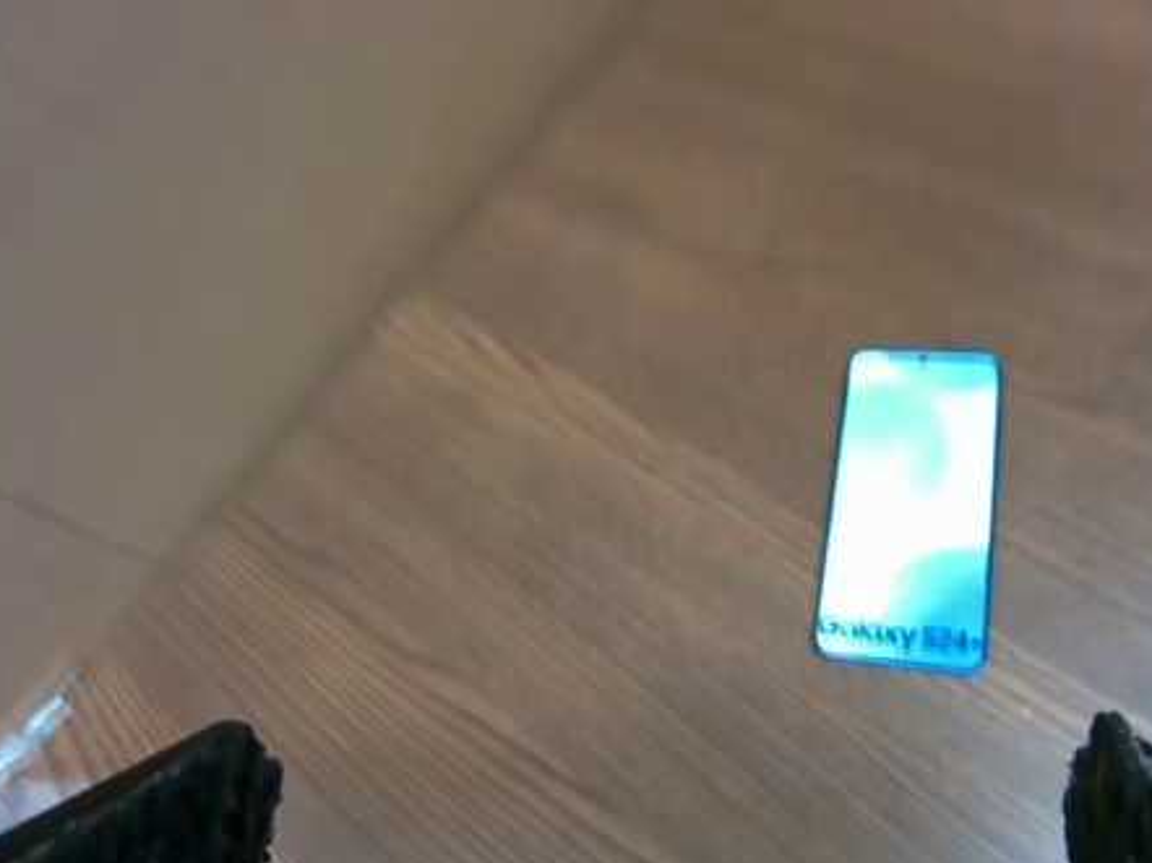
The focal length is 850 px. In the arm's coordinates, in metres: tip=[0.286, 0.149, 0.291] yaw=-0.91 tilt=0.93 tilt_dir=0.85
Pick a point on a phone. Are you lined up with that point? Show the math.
Phone: pixel (903, 616)
Going straight down, the gripper lands at: (847, 852)
Error right in the image ≈ 0.032 m
Error up in the image ≈ 0.097 m
Image right, in the arm's axes = (cos(yaw), sin(yaw)) = (cos(-0.91), sin(-0.91)) = (0.614, -0.790)
Image up, in the arm's axes = (-sin(yaw), cos(yaw)) = (0.790, 0.614)
Move = error right * image right + error up * image up = 0.032 * (0.614, -0.790) + 0.097 * (0.790, 0.614) = (0.096, 0.034) m
Goal = tip + move = (0.286, 0.149) + (0.096, 0.034) = (0.382, 0.183) m
Distance to move = sqrt(0.096^2 + 0.034^2) = 0.102 m
Lined up (within 0.02 m)? 0.102 >= 0.02, so no
